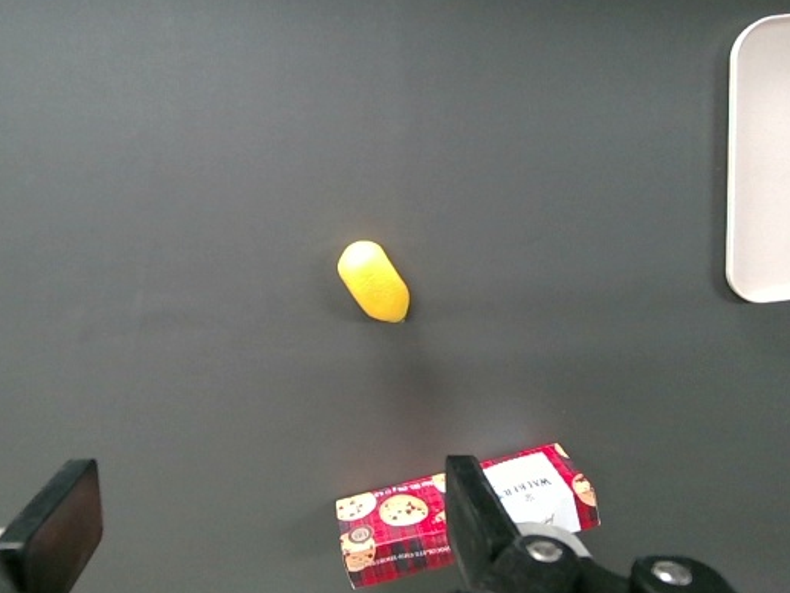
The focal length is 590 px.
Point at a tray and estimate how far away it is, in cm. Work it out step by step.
Pixel: (761, 162)
Edges: (760, 20), (760, 303)
Apparent size = 303 - 20 = 283 px
True size ~ 26.7 cm
Distance from the camera = focal length * true size / apparent size = 590 * 26.7 / 283 = 55.7 cm
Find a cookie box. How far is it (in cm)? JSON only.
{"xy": [411, 524], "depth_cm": 55.1}
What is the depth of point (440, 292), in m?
0.58
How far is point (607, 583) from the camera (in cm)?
9.8
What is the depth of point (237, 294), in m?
0.57
